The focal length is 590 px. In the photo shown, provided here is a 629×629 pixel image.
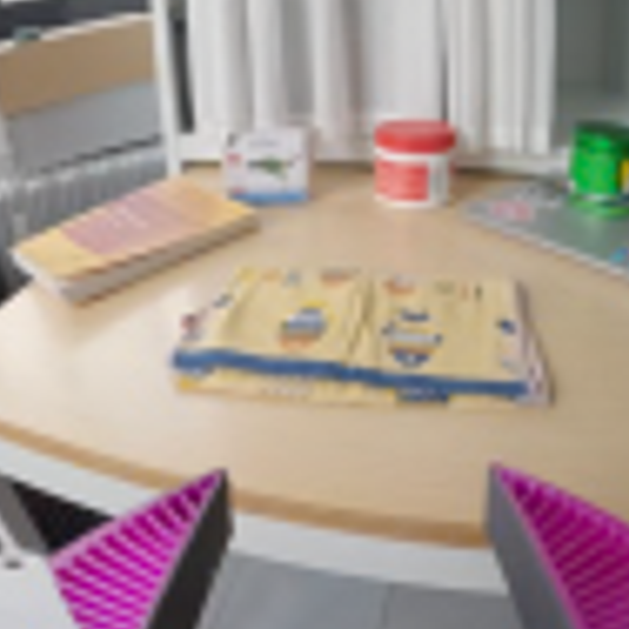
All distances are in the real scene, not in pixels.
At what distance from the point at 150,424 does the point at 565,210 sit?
48.1cm

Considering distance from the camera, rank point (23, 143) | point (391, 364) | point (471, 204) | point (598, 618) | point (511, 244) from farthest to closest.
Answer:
point (23, 143) > point (471, 204) > point (511, 244) > point (391, 364) > point (598, 618)

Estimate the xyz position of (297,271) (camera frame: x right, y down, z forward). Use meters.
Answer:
(-0.015, -0.039, 0.534)

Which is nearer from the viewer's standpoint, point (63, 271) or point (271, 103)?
point (63, 271)

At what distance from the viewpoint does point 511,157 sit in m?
0.723

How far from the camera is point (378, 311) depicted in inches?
18.24

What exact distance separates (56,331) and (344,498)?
30.2cm

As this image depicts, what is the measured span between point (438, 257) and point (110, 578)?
0.497 m

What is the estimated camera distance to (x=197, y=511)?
0.421 ft

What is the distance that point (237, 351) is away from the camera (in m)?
0.417

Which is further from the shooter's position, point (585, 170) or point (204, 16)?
point (204, 16)

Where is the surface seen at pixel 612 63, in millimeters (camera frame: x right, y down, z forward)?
(673, -554, 1111)

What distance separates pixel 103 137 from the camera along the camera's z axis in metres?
1.044

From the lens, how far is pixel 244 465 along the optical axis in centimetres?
34.1

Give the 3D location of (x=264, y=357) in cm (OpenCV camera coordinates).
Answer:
(-3.5, 3.1, 41.0)

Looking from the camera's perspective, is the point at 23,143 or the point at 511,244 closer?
the point at 511,244

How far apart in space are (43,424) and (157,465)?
0.324 feet

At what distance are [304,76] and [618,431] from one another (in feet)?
1.959

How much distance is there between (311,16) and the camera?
0.692 m

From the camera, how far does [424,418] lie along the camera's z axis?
0.366 m

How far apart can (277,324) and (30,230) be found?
759 mm

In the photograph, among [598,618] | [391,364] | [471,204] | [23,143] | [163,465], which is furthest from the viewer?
[23,143]

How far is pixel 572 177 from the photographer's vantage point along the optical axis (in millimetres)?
604
